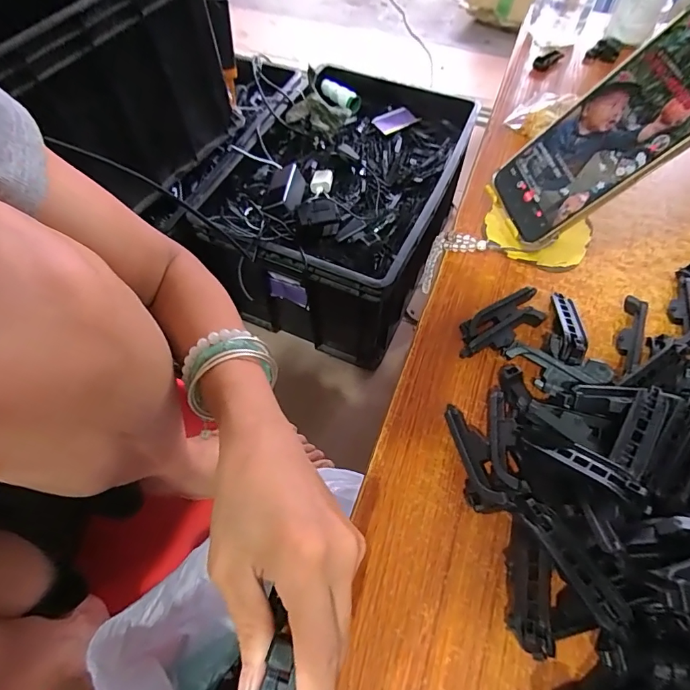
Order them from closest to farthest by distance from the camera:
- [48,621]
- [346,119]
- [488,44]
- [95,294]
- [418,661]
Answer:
[95,294]
[418,661]
[48,621]
[346,119]
[488,44]

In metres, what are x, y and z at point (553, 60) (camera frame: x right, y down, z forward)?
(0.256, -0.349, 0.540)

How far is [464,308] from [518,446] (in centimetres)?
12.1

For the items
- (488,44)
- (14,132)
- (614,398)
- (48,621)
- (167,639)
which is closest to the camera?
(14,132)

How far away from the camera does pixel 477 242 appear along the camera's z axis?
1.250ft

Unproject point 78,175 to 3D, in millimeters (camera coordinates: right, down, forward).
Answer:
(-165, -105, 272)

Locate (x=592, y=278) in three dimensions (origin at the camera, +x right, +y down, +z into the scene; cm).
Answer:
(21.4, -5.8, 38.1)

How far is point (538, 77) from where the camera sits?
547mm

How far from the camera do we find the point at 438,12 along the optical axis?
6.104ft

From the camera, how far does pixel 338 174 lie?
954 millimetres

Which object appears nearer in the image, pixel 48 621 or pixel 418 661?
pixel 418 661

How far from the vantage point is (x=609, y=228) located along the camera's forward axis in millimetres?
413

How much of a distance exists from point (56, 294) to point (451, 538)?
0.247m

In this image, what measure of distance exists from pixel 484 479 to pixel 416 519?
5.0cm

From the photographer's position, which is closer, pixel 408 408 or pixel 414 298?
pixel 408 408

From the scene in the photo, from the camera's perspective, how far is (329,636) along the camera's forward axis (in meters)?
0.178

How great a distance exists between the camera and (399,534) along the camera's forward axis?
273mm

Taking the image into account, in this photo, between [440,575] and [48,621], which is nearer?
[440,575]

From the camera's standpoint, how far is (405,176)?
0.931m

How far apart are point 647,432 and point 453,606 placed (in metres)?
0.155

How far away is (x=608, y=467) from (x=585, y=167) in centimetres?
21.7

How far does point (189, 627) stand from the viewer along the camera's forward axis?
0.413 meters

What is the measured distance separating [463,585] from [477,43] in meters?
2.120
